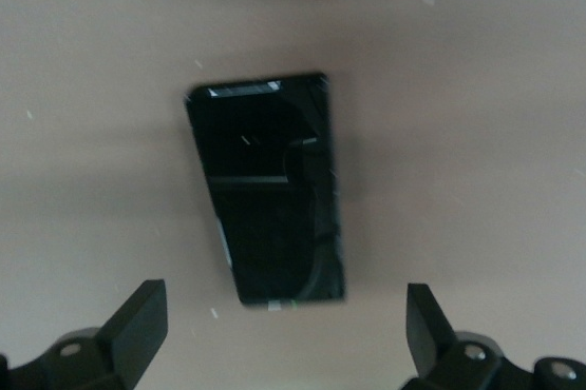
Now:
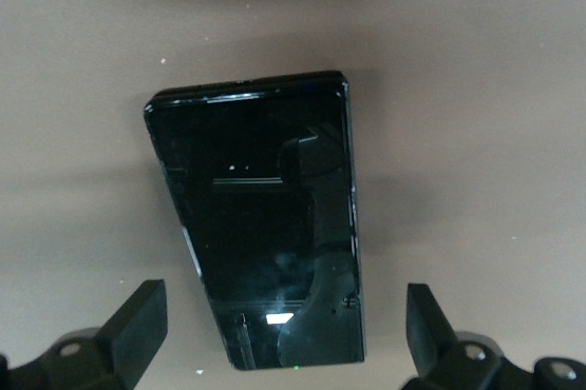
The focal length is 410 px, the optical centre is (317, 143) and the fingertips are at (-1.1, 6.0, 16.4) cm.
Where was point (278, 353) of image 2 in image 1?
[279, 296]
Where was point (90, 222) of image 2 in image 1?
[132, 179]
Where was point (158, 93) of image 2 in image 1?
[192, 85]
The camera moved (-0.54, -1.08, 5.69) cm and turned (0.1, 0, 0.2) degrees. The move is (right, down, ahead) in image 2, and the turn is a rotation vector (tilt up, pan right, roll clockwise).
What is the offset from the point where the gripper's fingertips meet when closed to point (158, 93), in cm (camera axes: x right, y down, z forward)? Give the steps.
Same point in image 1: (192, 85)
Lens distortion: small
With the camera's turn undone = (192, 85) rotated by (-0.1, 0, -0.2) degrees = (192, 86)
Disparity in x = 192 − 158 = 34 px
Pixels from centre = 192 − 317 = -125 px
Depth = (focal length × move right − pixels from centre × move ahead) ÷ disparity = (410 × (-0.54) − (-125) × 5.69) ÷ 34 = (-221.4 − (-711.25)) ÷ 34 = 489.85 ÷ 34 = 14.4 cm
Right of the camera = (x − centre x) × depth ÷ focal length = (158 − 317) × 14.4 ÷ 410 = -5.6 cm
Down from the camera = (y − centre y) × depth ÷ focal length = (93 − 143) × 14.4 ÷ 410 = -1.8 cm
From the fingertips = (right, down, depth) − fingertips = (-5.6, -1.8, 14.4) − (-1.1, 6.0, 16.4) = (-4.5, -7.8, -2.0) cm
Is that point where the fingertips would close? no
